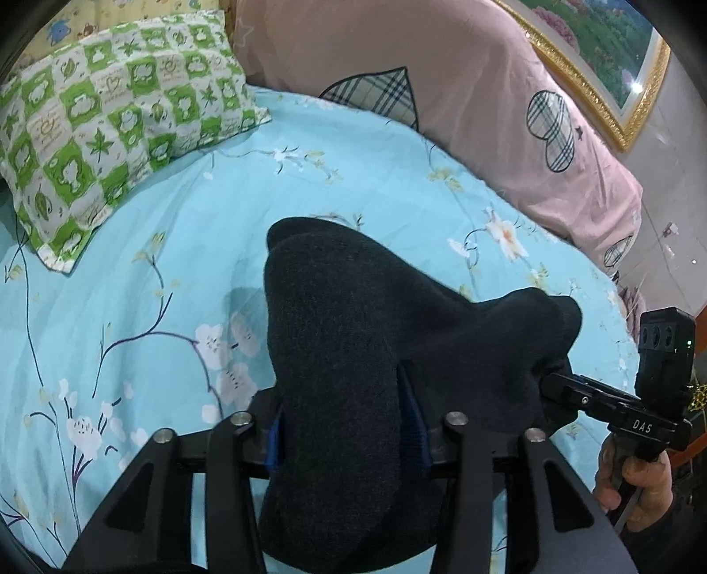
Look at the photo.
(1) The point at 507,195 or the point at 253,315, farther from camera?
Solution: point at 507,195
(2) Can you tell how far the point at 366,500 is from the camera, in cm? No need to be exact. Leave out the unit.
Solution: 6
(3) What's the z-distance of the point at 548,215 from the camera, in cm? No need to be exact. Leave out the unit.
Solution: 51
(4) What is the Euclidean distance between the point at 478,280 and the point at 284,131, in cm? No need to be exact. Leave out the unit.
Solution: 33
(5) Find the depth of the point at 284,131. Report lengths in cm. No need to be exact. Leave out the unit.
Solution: 33
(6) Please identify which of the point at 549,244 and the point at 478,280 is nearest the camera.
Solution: point at 478,280
